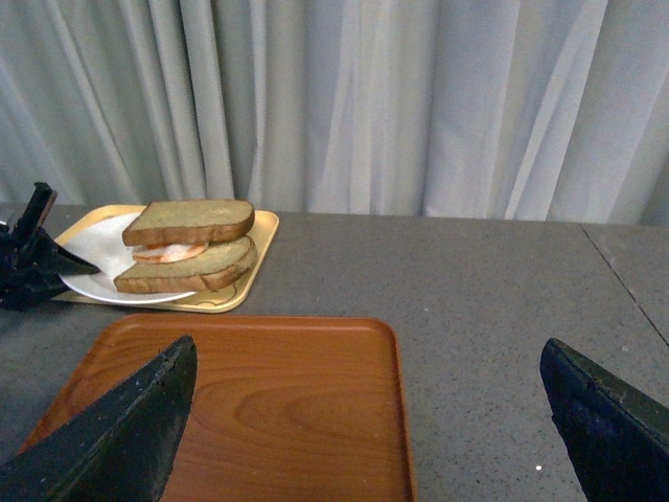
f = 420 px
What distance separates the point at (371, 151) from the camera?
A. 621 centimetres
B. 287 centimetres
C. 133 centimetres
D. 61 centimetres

D

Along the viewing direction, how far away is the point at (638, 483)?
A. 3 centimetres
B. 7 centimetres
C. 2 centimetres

B

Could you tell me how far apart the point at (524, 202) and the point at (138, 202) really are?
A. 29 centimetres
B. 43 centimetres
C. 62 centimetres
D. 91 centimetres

C

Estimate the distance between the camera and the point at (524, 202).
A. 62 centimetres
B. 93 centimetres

A

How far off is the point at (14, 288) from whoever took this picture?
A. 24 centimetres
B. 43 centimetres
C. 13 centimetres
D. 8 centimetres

B

